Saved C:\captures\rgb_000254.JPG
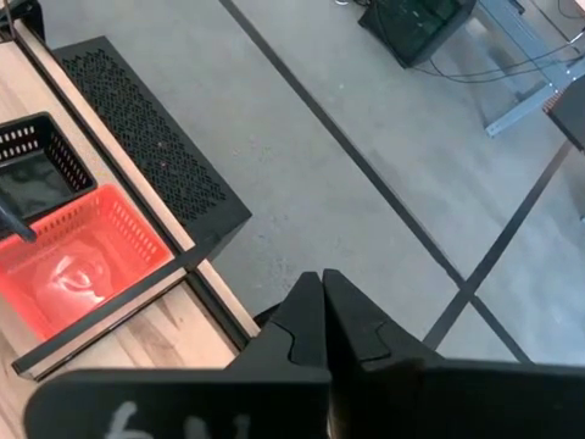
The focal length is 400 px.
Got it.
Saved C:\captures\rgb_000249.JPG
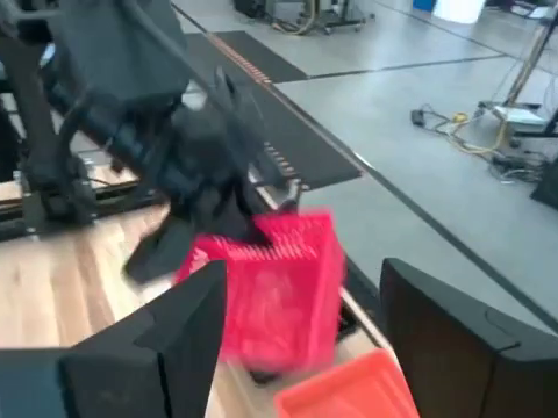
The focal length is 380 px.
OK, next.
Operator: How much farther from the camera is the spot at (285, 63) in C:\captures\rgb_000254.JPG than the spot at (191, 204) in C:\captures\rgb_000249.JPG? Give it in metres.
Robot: 1.85 meters
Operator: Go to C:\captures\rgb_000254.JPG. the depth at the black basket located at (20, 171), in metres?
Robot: 0.46 meters
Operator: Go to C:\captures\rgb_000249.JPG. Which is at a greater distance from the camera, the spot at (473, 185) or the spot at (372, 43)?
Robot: the spot at (372, 43)
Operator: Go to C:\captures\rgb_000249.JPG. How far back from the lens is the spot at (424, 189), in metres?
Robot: 2.45 meters
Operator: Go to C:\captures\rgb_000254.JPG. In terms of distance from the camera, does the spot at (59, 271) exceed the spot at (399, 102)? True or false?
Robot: false
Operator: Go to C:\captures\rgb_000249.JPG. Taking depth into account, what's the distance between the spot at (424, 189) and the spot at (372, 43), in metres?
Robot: 3.00 meters
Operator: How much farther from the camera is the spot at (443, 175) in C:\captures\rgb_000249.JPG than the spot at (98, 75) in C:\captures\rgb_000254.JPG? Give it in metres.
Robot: 1.69 meters
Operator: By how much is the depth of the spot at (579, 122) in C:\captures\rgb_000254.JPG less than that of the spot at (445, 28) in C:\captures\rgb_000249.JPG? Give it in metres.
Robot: 1.99 meters
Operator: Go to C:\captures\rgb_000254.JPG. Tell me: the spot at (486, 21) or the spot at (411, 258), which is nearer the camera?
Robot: the spot at (411, 258)
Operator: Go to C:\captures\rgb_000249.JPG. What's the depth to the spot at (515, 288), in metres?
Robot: 1.88 meters
